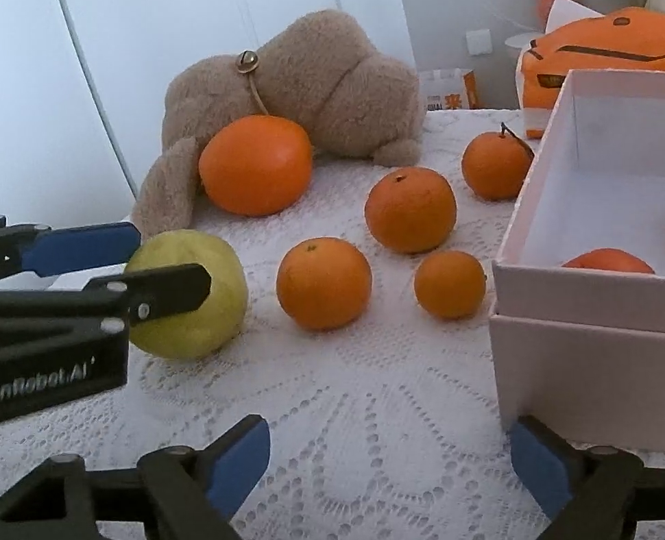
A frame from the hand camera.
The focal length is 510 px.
**I need to know which is nearer the camera, the bare tablecloth at (383, 411) or the orange bag at (623, 48). Answer in JSON.**
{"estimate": "bare tablecloth"}

**How far is point (23, 493) from where the picture was taken? Give it in inches. Answer in JSON.**
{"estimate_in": 2.7}

**Which one is more in the foreground, point (485, 93) or the pear at (225, 299)? Answer in JSON.**
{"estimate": "pear at (225, 299)"}

**Please report the distance between the lens and point (487, 493). Give it in inches. Answer in JSON.**
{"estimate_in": 5.5}

**Camera-to-point (529, 218) range? Give it in inches. Answer in JSON.**
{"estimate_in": 6.1}

**What is the depth value of point (450, 72)? Give it in inches. Answer in JSON.**
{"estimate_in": 62.9}

**How far away does point (600, 262) sit from the point where this was shot? Give it in inches. Answer in JSON.**
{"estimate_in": 5.8}

